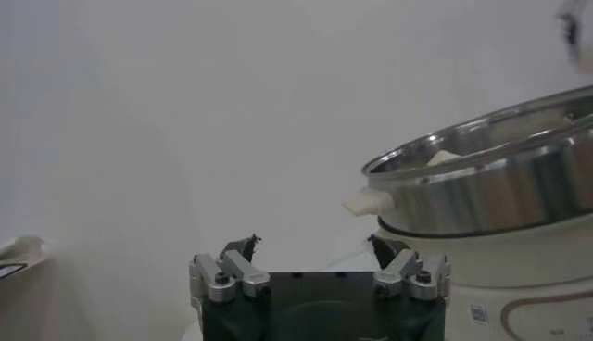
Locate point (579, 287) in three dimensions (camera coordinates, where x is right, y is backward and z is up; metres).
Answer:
(0.221, -0.237, -0.091)

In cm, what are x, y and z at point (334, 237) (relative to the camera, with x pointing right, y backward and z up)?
(8.2, -69.8, -15.0)

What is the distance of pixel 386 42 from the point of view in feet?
2.188

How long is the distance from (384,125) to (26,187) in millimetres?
741

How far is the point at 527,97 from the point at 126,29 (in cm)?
89.0

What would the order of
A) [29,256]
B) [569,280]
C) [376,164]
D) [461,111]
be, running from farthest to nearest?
[461,111]
[29,256]
[376,164]
[569,280]

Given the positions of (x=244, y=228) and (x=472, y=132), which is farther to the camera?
(x=244, y=228)

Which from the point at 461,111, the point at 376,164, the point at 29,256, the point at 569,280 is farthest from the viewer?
the point at 461,111

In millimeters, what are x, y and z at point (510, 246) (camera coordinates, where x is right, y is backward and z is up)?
(176, -249, -61)

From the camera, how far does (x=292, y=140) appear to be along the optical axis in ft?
2.159

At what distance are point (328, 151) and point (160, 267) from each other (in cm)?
43.6

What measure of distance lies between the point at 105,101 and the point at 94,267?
0.338 metres

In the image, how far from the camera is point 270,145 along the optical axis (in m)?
0.652

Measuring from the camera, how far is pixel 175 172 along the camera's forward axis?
0.626 metres

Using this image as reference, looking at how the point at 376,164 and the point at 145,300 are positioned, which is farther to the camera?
the point at 145,300

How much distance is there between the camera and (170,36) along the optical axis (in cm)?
59.5

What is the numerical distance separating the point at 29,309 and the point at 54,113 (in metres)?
0.400

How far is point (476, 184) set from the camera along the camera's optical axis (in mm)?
251

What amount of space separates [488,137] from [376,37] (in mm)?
339

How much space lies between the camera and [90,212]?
0.608 metres

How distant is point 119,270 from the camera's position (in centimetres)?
63.0

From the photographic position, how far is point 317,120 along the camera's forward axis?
0.662 metres

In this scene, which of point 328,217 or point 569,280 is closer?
point 569,280
